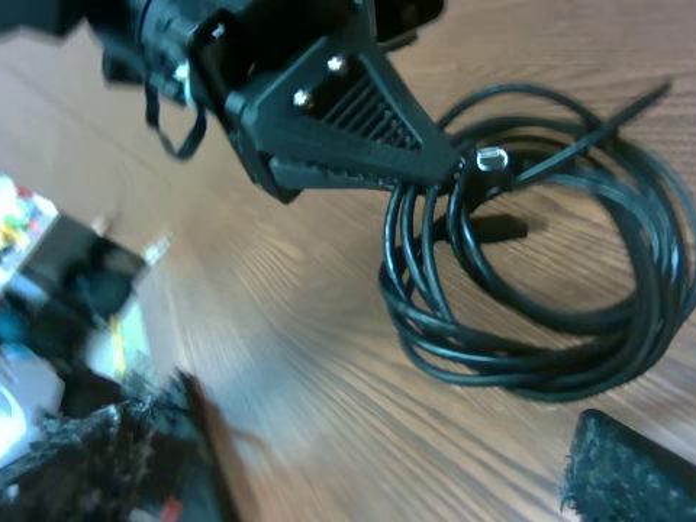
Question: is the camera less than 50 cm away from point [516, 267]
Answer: Yes.

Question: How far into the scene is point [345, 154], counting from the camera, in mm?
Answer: About 178 mm.

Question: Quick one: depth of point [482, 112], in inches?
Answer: About 18.1 in.

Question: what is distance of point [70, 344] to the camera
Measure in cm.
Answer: About 248.5 cm.

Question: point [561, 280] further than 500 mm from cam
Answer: No.

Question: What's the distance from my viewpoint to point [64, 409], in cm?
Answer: About 35.3 cm.

